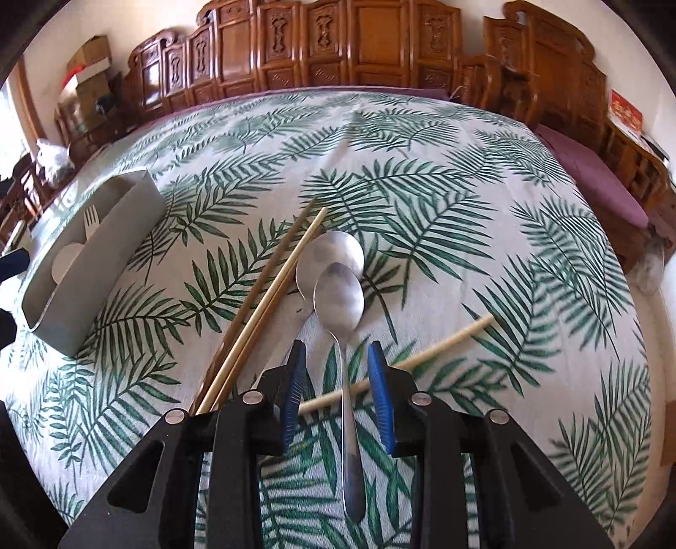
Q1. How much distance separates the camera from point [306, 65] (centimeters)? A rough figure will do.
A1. 86 cm

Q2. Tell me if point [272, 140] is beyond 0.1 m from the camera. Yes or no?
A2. yes

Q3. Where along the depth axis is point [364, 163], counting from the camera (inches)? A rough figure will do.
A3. 10 in

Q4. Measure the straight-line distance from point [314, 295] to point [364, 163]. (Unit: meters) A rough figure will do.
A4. 0.17 m

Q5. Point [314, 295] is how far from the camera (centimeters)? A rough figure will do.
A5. 15 cm

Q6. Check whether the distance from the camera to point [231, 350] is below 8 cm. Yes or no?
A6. no

